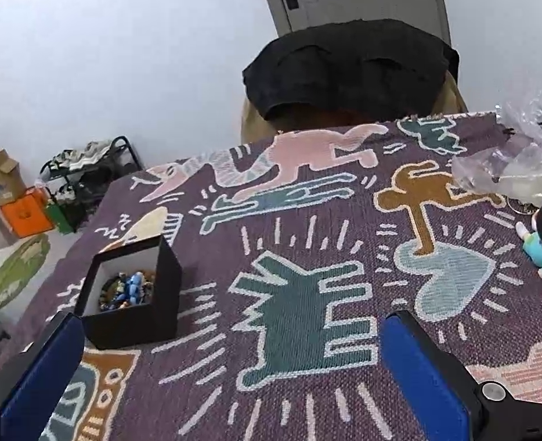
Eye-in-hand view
**Estimate how far from the lens the spot at pixel column 2, row 191 is. In metres, please. Leave out the unit.**
2.12

**Estimate how far from the lens the spot at pixel column 291, row 113 is. In metres, please. Leave out the unit.**
0.78

**Estimate how far from the lens the spot at pixel column 16, row 170 is. In metres, please. Leave out the unit.**
2.12

**Estimate how far from the lens the spot at pixel column 69, row 75 is. In metres, please. Leave out the unit.**
1.73

